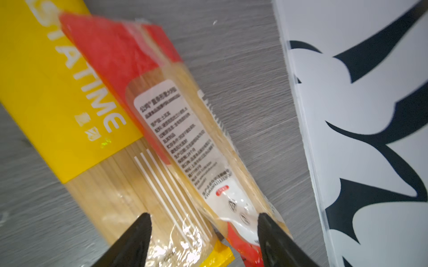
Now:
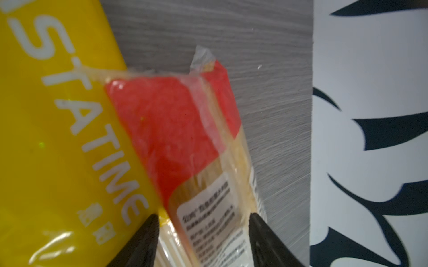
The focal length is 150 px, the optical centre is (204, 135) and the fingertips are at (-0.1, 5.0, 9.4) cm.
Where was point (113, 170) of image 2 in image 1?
[96, 92]
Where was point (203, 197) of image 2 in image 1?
[153, 93]
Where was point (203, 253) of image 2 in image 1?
[167, 139]
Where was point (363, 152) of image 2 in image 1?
[350, 85]
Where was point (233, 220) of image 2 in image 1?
[189, 118]
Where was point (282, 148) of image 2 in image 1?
[255, 92]
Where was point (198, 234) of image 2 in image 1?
[157, 122]
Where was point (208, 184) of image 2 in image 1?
[155, 83]
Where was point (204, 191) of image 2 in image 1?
[153, 88]
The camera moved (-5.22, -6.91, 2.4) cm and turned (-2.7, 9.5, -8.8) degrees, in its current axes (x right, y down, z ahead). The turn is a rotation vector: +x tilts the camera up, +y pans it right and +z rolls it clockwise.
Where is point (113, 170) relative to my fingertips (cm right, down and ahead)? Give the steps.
Same point in image 1: (96, 92)
Lens distortion: small
Corrected for the turn = (96, 92) rotated by (2.7, -9.5, 8.8) degrees = (60, 56)
Disparity in y = 56 - 170 = -114 px
Pixels from centre = 56 - 135 = -79 px
Depth = (focal length × move down - pixels from centre × move ahead) / disparity = (150 × (-6.91) - (-79) × 2.4) / (-114) = (-1036.5 - (-189.6)) / (-114) = -846.9 / (-114) = 7.4 cm
Right of the camera = (x - centre x) × depth / focal length = (113 - 204) × 7.4 / 150 = -4.5 cm
Down from the camera = (y - centre y) × depth / focal length = (170 - 135) × 7.4 / 150 = 1.7 cm
From the fingertips = (right, down, depth) - fingertips = (-4.5, 1.7, 7.4) - (-0.1, 5.0, 9.4) = (-4.4, -3.3, -2.0) cm
Would closing now pinch that exact spot? no
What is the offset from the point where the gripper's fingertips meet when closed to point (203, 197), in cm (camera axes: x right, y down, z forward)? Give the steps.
Same point in image 1: (153, 93)
Lens distortion: small
Corrected for the turn = (153, 93) rotated by (2.7, -9.5, 8.8) degrees = (131, 72)
Disparity in y = 72 - 197 = -125 px
Pixels from centre = 72 - 135 = -63 px
Depth = (focal length × move down - pixels from centre × move ahead) / disparity = (150 × (-6.91) - (-63) × 2.4) / (-125) = (-1036.5 - (-151.2)) / (-125) = -885.3 / (-125) = 7.1 cm
Right of the camera = (x - centre x) × depth / focal length = (203 - 204) × 7.1 / 150 = 0.0 cm
Down from the camera = (y - centre y) × depth / focal length = (197 - 135) × 7.1 / 150 = 2.9 cm
From the fingertips = (right, down, depth) - fingertips = (0.0, 2.9, 7.1) - (-0.1, 5.0, 9.4) = (0.1, -2.1, -2.3) cm
Would closing now pinch that exact spot? no
